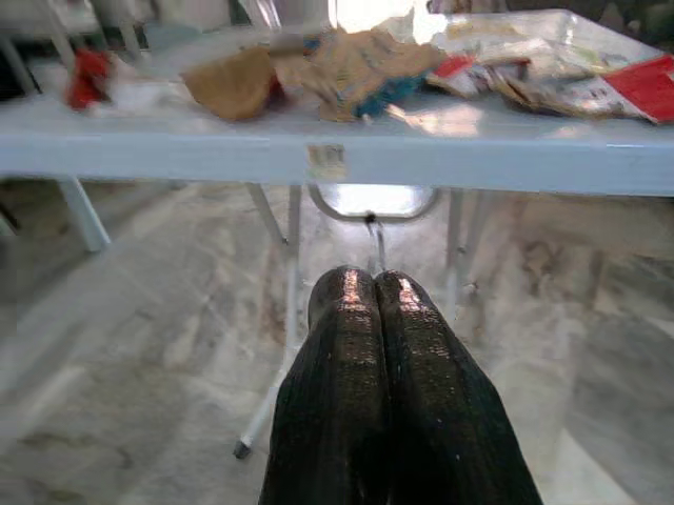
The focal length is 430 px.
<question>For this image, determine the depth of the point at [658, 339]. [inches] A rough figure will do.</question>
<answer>about 41 in</answer>
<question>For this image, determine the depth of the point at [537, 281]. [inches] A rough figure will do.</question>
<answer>about 49 in</answer>
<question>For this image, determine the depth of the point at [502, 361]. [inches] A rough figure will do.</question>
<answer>about 40 in</answer>
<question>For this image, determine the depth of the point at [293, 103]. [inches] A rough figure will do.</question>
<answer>about 16 in</answer>
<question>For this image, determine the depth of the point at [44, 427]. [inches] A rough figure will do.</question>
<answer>about 37 in</answer>
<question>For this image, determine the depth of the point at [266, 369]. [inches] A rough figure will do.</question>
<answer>about 41 in</answer>
